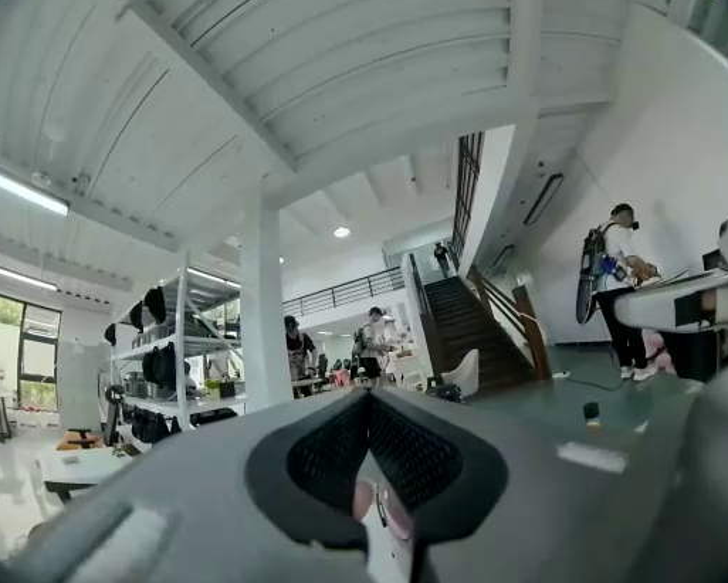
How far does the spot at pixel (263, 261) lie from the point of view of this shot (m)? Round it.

Estimated at 1.50 metres.

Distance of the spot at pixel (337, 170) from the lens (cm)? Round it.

It's 156 centimetres away.

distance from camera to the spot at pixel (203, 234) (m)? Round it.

Roughly 1.95 metres from the viewpoint.

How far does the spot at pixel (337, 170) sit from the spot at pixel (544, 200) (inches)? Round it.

Close to 108 inches.

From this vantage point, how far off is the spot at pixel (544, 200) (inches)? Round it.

Close to 88 inches.

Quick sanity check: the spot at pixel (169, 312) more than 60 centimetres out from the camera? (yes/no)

Yes

